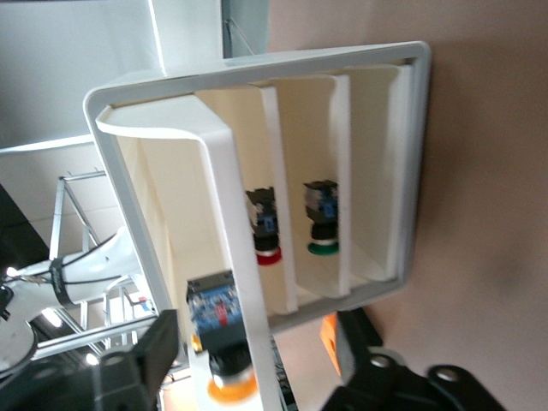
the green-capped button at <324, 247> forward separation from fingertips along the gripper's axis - 200 mm.
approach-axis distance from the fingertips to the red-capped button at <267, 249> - 183 mm.
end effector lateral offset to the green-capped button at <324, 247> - 63 mm to the right.
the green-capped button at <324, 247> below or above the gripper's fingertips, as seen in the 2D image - Above.
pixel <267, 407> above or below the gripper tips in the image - Below.
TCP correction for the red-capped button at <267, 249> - 0 mm to the right / 4 mm up.
